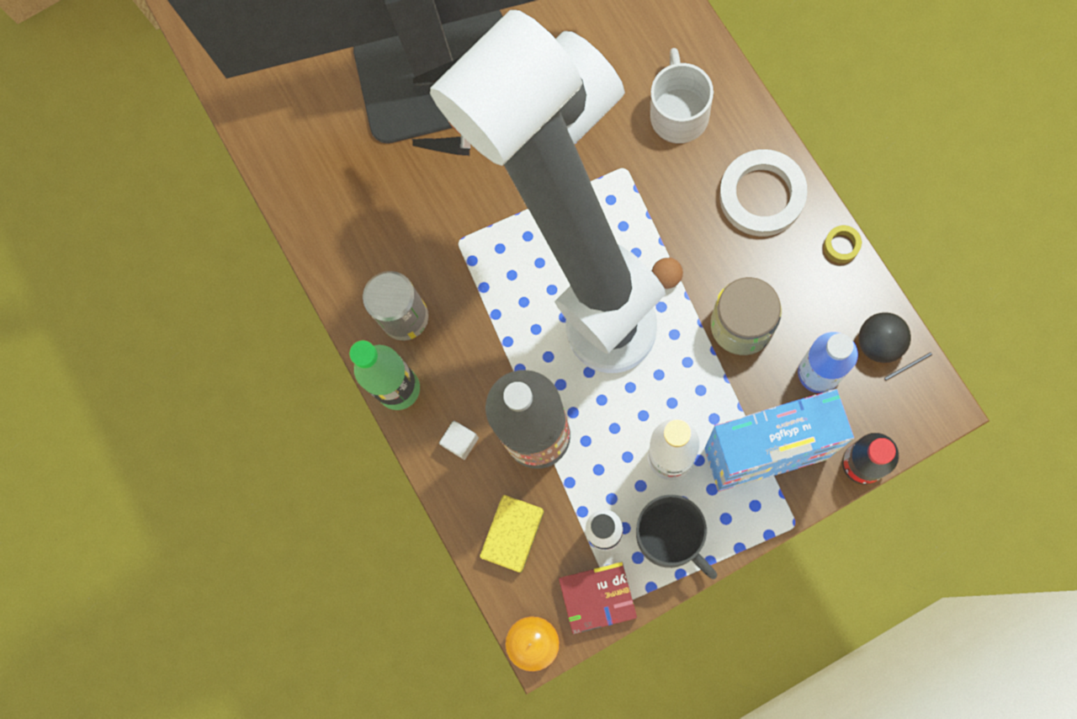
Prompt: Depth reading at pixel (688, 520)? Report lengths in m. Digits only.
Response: 1.62

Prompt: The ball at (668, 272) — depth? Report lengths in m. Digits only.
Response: 1.65

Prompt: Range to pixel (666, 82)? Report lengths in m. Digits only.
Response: 1.70

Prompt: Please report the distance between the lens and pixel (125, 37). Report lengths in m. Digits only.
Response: 2.78

